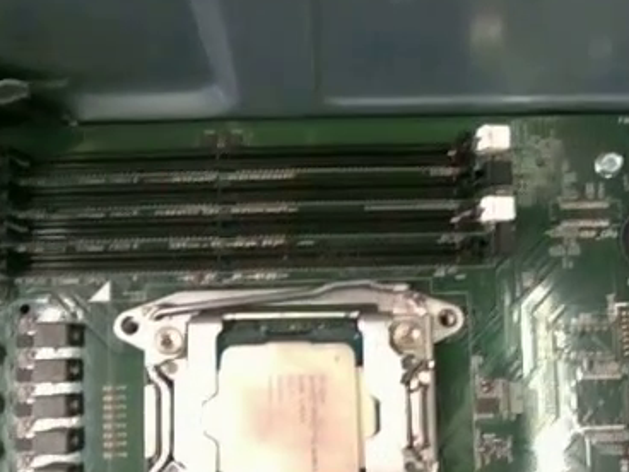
Q: What is the depth value of pixel x=563, y=79? Report lengths in centimeters. Round it. Reply in plain English.
A: Close to 20 centimetres.
Q: What is the depth value of the cpu cover seen at x=411, y=353? Report lengths in centimeters. Round it. Reply in plain English.
A: Close to 19 centimetres.
Q: What is the depth value of pixel x=209, y=149? Report lengths in centimeters. Round it. Reply in plain English.
A: Close to 21 centimetres.
Q: What is the depth value of pixel x=344, y=180? Report lengths in centimeters. Round it. Reply in plain English.
A: Close to 21 centimetres.
Q: What is the depth value of pixel x=335, y=416? Report lengths in centimeters. Round it. Reply in plain English.
A: Close to 19 centimetres.
